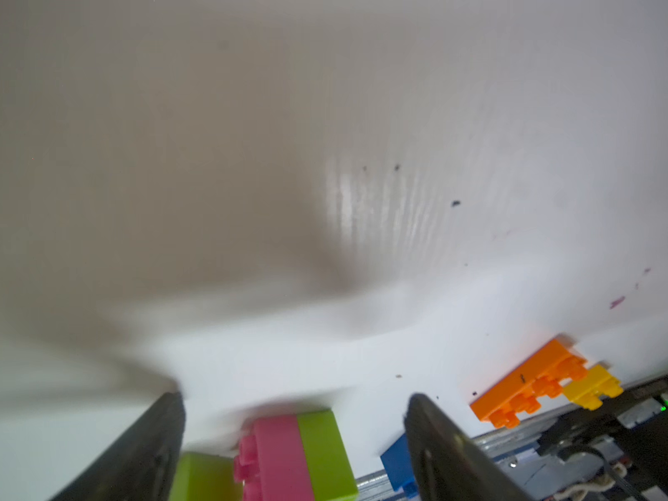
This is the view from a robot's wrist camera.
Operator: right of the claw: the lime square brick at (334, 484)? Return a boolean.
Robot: true
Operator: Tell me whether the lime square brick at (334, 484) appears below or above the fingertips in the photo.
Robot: below
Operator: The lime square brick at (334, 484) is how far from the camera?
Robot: 0.111 meters
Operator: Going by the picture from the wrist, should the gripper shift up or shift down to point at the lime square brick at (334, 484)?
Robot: down
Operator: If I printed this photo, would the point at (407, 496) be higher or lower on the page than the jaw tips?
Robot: lower
